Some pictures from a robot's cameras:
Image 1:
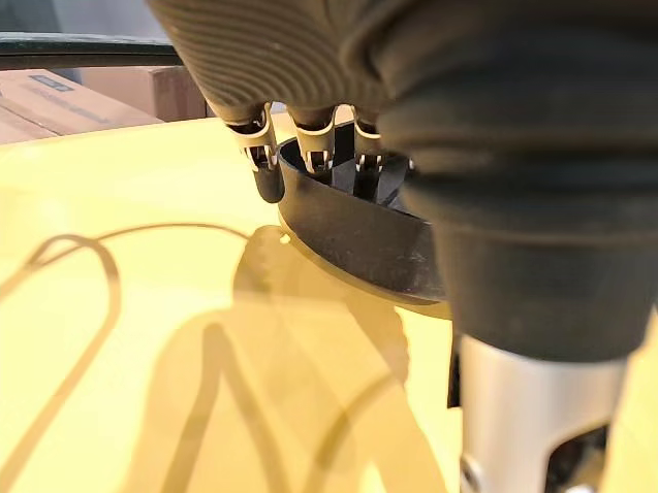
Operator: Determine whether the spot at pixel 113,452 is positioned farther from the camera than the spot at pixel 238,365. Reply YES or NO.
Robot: NO.
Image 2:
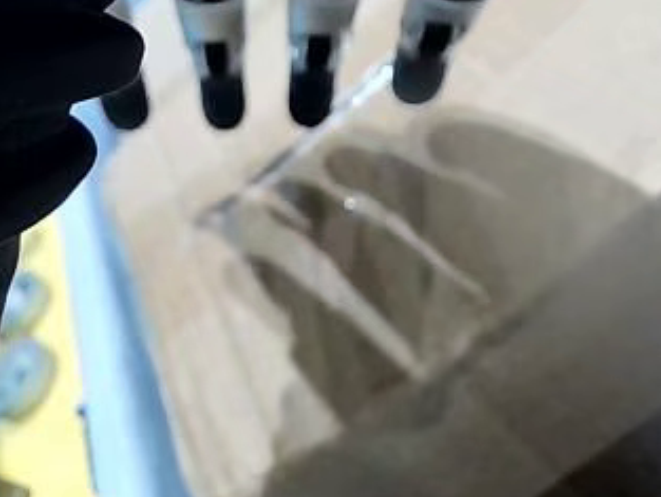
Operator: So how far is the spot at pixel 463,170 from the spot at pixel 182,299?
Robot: 3.3in.
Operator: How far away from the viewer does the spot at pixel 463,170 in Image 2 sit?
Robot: 6.3in.
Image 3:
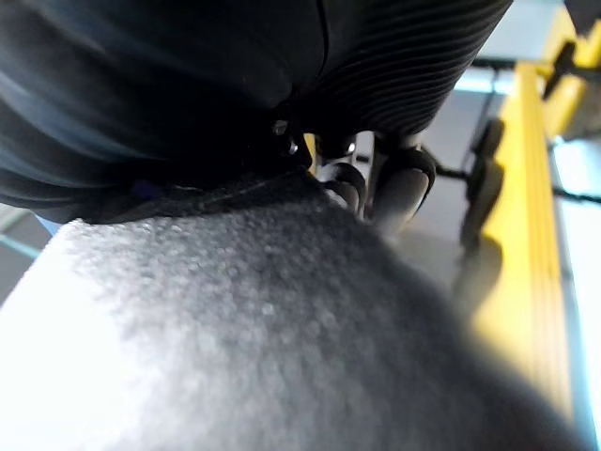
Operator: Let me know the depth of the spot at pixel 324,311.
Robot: 1.9in.
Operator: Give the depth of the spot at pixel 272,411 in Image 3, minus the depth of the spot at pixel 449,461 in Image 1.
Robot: -2.1in.
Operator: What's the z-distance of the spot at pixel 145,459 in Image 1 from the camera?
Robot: 3.2in.
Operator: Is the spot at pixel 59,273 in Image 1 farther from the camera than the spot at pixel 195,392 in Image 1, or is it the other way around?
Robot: The spot at pixel 59,273 in Image 1.
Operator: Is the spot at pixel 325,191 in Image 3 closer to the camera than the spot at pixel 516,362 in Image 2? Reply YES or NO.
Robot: YES.
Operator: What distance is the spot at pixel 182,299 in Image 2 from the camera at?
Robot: 7.1in.
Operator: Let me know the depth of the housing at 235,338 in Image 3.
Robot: 1.8in.
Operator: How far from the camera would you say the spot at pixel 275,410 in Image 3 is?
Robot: 1.6in.
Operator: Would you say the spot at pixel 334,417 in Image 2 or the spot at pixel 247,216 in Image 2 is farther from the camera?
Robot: The spot at pixel 247,216 in Image 2.
